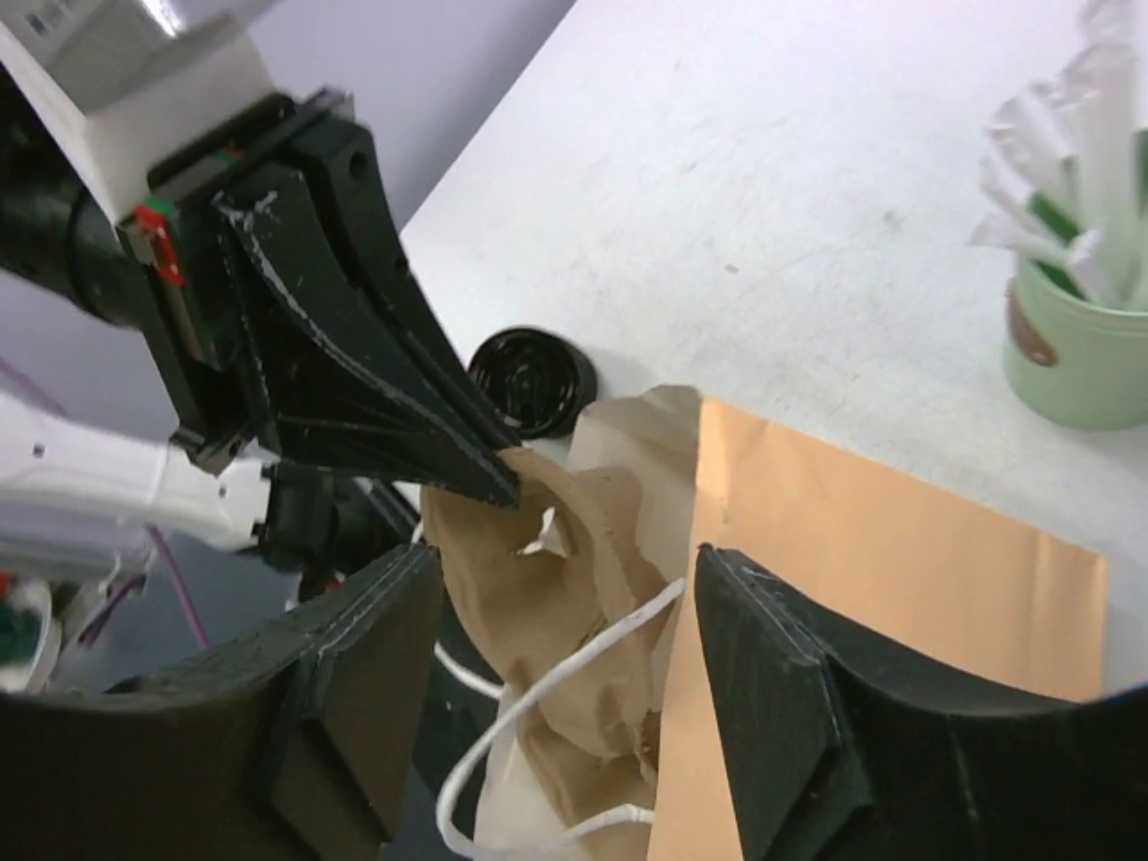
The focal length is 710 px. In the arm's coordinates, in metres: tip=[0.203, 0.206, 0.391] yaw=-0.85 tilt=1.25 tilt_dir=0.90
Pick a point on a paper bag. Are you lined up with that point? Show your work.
Paper bag: at (946, 574)
Spot straight below the gripper: (824, 627)
Error right in the image ≈ 0.076 m
Error up in the image ≈ 0.011 m
Image right, in the arm's axes = (cos(yaw), sin(yaw)) = (cos(-0.85), sin(-0.85)) = (0.660, -0.751)
Image up, in the arm's axes = (-sin(yaw), cos(yaw)) = (0.751, 0.660)
Move = error right × image right + error up × image up = 0.076 × (0.660, -0.751) + 0.011 × (0.751, 0.660) = (0.058, -0.050) m
Goal = tip + move = (0.203, 0.206) + (0.058, -0.050) = (0.261, 0.156) m
Distance to move = √(0.058² + (-0.050)²) = 0.077 m
Lined up (within 0.02 m)? 0.077 ≥ 0.02, so no
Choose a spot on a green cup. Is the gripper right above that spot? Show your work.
Green cup: at (1073, 354)
Spot straight below the gripper: (824, 627)
Error right in the image ≈ 0.155 m
Error up in the image ≈ 0.130 m
Image right, in the arm's axes = (cos(yaw), sin(yaw)) = (cos(-0.85), sin(-0.85)) = (0.660, -0.751)
Image up, in the arm's axes = (-sin(yaw), cos(yaw)) = (0.751, 0.660)
Move = error right × image right + error up × image up = 0.155 × (0.660, -0.751) + 0.130 × (0.751, 0.660) = (0.200, -0.031) m
Goal = tip + move = (0.203, 0.206) + (0.200, -0.031) = (0.403, 0.175) m
Distance to move = √(0.200² + (-0.031)²) = 0.202 m
Lined up (within 0.02 m)? 0.202 ≥ 0.02, so no
